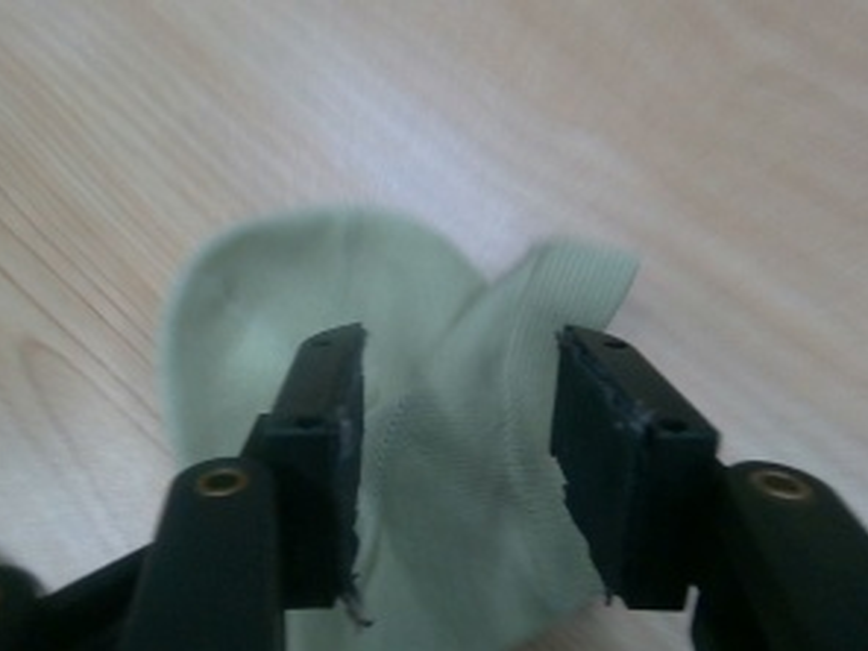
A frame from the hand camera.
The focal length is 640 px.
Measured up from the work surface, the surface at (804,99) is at 0 inches.
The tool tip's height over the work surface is 1 inch.
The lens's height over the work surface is 5 inches.
